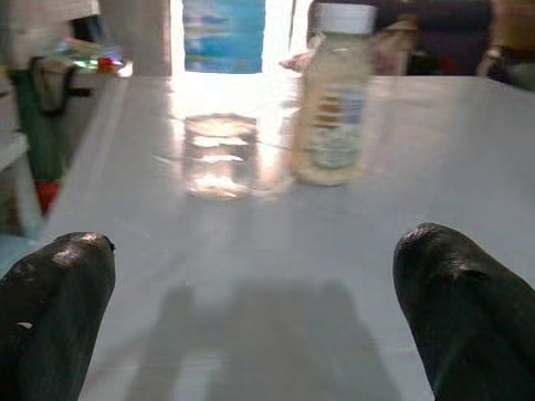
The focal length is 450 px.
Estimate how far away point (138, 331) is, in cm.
22.9
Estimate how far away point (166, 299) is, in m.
0.251
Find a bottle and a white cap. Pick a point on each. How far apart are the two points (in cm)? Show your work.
Bottle: at (337, 74), depth ~ 33.4 cm
White cap: at (352, 19), depth ~ 32.5 cm
Offset in the image plane ~ 3.8 cm
Depth offset = 33.4 - 32.5 = 0.9 cm
Straight-line distance = sqrt(offset in the image plane**2 + depth offset**2) = sqrt(3.8**2 + 0.9**2) = 3.9 cm
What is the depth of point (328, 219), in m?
0.341
